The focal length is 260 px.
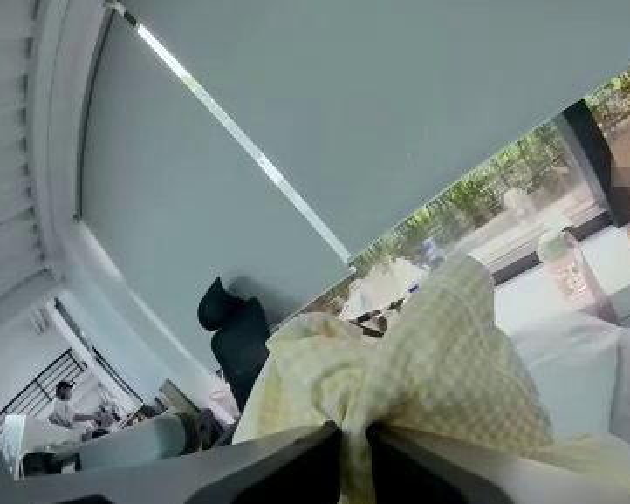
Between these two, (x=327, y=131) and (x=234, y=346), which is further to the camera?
(x=234, y=346)

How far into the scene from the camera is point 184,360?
1991 mm

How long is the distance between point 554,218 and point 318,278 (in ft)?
3.083

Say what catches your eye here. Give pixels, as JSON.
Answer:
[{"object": "cloth", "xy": [440, 368]}]

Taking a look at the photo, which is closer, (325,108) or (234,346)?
(325,108)

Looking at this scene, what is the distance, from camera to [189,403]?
6.775ft

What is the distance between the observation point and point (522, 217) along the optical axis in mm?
946

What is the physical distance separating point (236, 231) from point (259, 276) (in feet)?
0.744

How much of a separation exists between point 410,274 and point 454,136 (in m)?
0.695

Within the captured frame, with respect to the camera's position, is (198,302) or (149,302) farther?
(149,302)

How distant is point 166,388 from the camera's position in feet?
7.102

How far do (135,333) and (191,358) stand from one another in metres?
0.499

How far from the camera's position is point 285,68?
777 millimetres

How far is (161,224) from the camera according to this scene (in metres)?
1.414

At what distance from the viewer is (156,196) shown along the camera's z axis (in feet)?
4.390

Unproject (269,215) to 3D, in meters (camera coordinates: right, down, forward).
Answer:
(-0.177, -0.144, 1.039)

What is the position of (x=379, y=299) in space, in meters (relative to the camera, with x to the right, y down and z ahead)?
(0.331, 0.240, 1.304)

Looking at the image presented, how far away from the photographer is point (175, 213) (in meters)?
1.312
